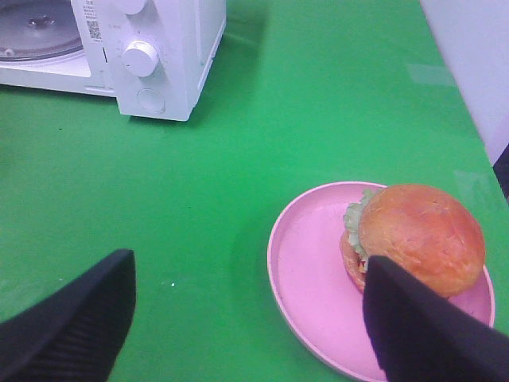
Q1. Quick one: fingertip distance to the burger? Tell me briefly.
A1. Around 0.231 m to the burger.

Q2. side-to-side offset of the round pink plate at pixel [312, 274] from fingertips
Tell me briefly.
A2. It comes to 0.060 m right.

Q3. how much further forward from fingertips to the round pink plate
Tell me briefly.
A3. Approx. 0.222 m.

